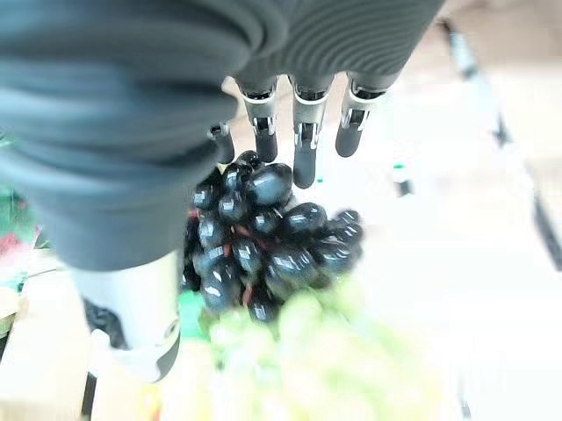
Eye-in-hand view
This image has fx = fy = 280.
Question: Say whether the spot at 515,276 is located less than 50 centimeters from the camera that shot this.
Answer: yes

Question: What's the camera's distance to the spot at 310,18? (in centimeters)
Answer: 6.8 centimeters.

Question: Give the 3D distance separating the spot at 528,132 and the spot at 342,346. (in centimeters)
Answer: It's about 50.7 centimeters.

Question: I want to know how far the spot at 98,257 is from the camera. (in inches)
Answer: 2.9 inches, roughly.

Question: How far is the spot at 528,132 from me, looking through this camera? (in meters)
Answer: 0.427 meters from the camera.

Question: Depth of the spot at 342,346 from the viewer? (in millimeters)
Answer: Maybe 143 millimeters.

